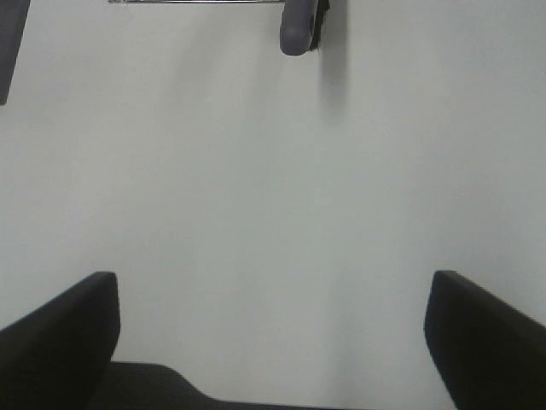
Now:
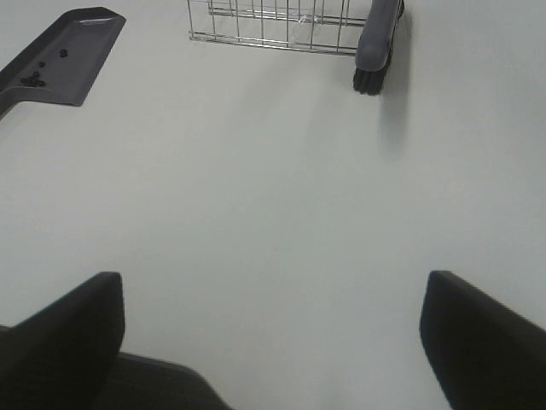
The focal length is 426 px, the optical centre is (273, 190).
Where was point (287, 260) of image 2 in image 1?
[240, 248]
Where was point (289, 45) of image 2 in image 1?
out of view
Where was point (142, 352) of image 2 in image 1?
[116, 358]
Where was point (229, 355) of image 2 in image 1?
[196, 349]
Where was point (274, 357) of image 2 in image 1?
[237, 344]
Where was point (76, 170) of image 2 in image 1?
[15, 180]
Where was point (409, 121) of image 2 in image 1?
[348, 78]
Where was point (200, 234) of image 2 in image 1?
[153, 233]
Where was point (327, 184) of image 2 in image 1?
[271, 162]
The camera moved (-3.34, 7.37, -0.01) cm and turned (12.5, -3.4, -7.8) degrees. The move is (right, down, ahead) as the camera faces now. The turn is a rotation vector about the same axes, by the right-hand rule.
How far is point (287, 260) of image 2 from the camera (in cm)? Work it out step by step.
Same point in image 1: (240, 248)
Lens distortion: small
Corrected for the turn = (240, 248) rotated by (-12.5, 3.4, 7.8) degrees = (250, 343)
Disparity in y = 343 − 260 = 83 px
Pixels from centre = 343 − 190 = 153 px
Depth = (focal length × move down − pixels from centre × move ahead) / disparity = (426 × 7.37 − 153 × (-0.01)) / 83 = (3139.62 − (-1.53)) / 83 = 3141.15 / 83 = 37.8 cm
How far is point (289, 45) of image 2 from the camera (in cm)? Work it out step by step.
Same point in image 1: out of view, so can't triangulate
Estimated depth ≈ 60.9 cm
